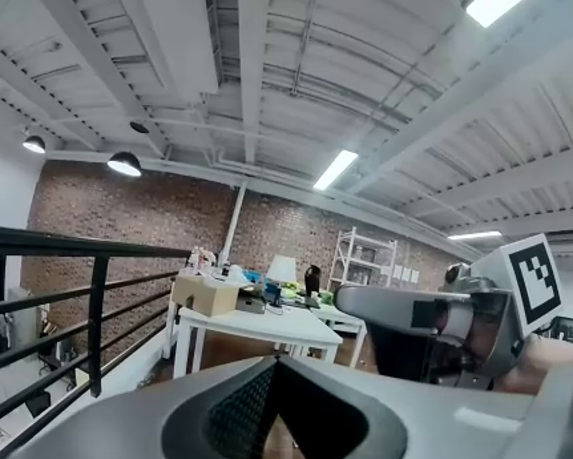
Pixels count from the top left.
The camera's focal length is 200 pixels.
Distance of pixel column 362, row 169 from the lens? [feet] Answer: approx. 10.2 ft
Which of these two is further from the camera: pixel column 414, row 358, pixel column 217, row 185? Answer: pixel column 217, row 185
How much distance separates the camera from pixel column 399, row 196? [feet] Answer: approx. 13.5 ft
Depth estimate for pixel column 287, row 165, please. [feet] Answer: approx. 13.5 ft
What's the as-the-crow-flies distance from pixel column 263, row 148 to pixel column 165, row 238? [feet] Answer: approx. 8.4 ft
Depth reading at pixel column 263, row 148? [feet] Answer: approx. 11.9 ft
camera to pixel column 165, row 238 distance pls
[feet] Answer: approx. 11.7 ft
